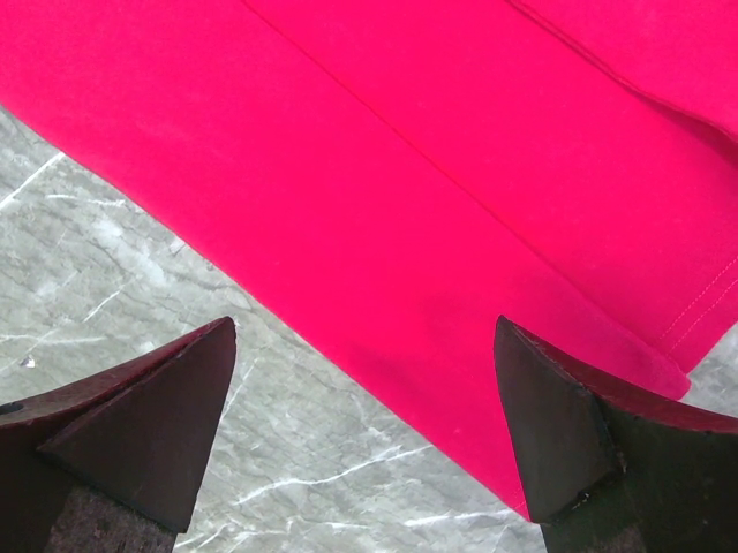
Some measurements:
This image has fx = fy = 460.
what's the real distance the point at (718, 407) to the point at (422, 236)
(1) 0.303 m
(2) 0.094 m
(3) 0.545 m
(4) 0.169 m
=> (4)
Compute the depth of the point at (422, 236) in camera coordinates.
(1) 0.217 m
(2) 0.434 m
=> (1)
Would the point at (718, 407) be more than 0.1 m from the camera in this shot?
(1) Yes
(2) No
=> (1)
